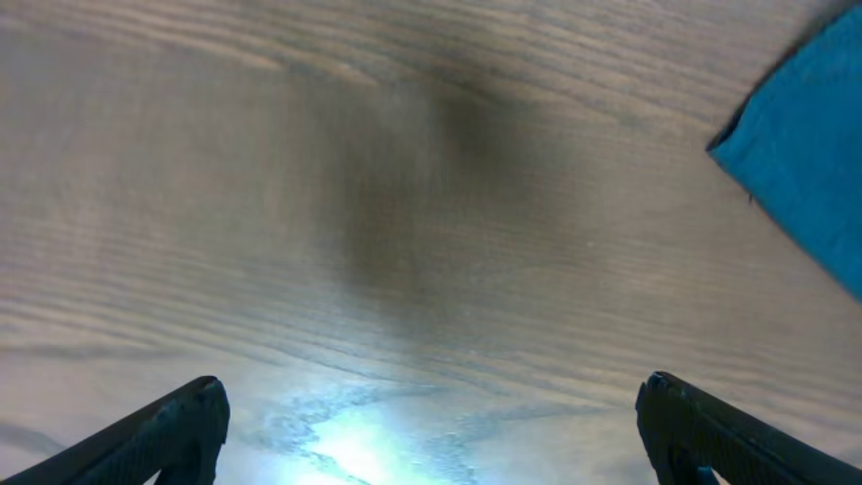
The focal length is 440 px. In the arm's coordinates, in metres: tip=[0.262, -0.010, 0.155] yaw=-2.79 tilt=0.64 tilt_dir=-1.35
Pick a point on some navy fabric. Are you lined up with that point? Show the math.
Navy fabric: at (788, 147)
Spot straight below the gripper: (405, 348)
Error right in the picture ≈ 0.257 m
Error up in the picture ≈ 0.134 m
Picture right, in the arm's axes = (cos(yaw), sin(yaw)) = (cos(-2.79), sin(-2.79)) = (-0.939, -0.344)
Picture up, in the arm's axes = (-sin(yaw), cos(yaw)) = (0.344, -0.939)
Move = error right × picture right + error up × picture up = 0.257 × (-0.939, -0.344) + 0.134 × (0.344, -0.939) = (-0.195, -0.214) m
New position = tip + move = (0.262, -0.010) + (-0.195, -0.214) = (0.067, -0.224) m
Length of the move = √((-0.195)² + (-0.214)²) = 0.290 m
Lined up (within 0.02 m)? 0.290 ≥ 0.02, so no
